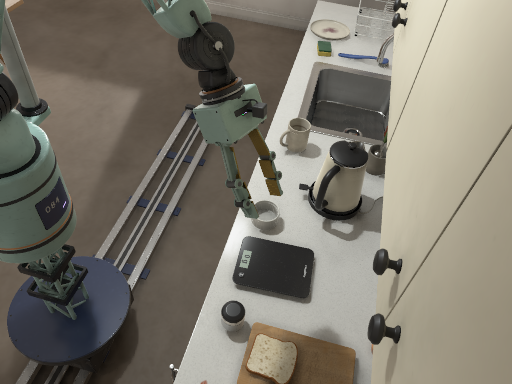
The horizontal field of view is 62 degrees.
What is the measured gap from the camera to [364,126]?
202.2cm

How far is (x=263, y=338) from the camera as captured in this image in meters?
1.07

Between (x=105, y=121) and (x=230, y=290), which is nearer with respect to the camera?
(x=230, y=290)

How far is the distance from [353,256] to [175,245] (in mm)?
1309

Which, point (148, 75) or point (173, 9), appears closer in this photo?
point (173, 9)

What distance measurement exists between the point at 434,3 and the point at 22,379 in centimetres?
202.0

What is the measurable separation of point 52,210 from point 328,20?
1773 millimetres

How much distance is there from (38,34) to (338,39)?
290.0 cm

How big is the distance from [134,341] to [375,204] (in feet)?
4.24

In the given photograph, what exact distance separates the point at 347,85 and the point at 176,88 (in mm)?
1731

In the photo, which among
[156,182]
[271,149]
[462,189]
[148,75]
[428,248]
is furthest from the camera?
[148,75]

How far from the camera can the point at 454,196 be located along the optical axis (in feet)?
1.32

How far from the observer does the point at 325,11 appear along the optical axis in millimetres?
2446

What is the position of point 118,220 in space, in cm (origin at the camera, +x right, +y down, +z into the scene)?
(-77.8, 16.1, 241.1)

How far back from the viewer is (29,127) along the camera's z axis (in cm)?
125.2

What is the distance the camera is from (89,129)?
2.98 meters

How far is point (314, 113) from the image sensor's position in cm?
206.1

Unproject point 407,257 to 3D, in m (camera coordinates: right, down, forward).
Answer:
(0.182, 0.079, 0.513)

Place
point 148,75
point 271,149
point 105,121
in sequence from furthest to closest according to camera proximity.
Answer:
point 148,75 → point 105,121 → point 271,149

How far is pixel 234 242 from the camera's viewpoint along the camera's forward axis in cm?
130.2

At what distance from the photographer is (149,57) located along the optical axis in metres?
3.66

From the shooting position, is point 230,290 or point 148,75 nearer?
point 230,290

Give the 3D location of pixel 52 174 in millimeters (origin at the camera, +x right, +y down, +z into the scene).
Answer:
(-585, -50, 1226)
